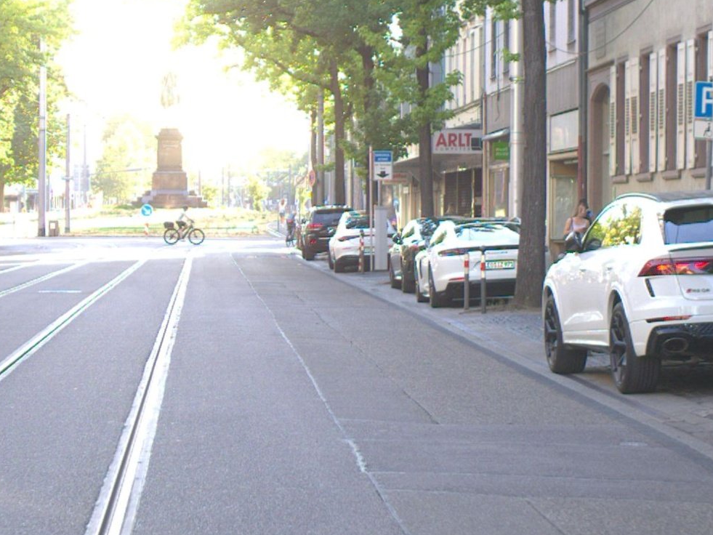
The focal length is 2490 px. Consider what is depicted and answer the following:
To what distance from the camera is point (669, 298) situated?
67.9 feet

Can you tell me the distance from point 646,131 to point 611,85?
426 centimetres

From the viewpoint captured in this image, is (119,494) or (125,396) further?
(125,396)

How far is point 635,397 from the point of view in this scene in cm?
2115

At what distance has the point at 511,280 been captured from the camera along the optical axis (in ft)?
127

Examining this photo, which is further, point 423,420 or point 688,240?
point 688,240

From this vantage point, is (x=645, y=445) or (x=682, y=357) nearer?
(x=645, y=445)

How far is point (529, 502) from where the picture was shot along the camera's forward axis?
44.0 ft

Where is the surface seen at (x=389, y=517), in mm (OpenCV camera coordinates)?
(162, 1237, 12456)

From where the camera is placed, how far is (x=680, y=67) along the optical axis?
4936 cm

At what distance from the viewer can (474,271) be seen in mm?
38978

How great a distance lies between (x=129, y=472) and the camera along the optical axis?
46.9 ft

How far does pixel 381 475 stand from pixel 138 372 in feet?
27.9

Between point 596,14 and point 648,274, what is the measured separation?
40.4 meters

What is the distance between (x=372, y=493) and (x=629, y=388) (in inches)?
349

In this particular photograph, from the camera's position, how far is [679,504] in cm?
1343

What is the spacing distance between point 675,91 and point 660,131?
183 centimetres

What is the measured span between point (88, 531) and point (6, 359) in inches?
517

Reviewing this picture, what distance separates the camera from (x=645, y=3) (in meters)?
53.4

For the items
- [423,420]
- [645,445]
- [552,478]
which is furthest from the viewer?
[423,420]

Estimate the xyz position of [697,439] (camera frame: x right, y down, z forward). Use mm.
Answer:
(2340, 1174, 17279)

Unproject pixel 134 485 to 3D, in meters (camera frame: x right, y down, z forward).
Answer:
(-1.21, 1.19, 13.62)

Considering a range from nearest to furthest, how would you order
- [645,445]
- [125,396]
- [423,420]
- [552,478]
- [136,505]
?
[136,505] < [552,478] < [645,445] < [423,420] < [125,396]
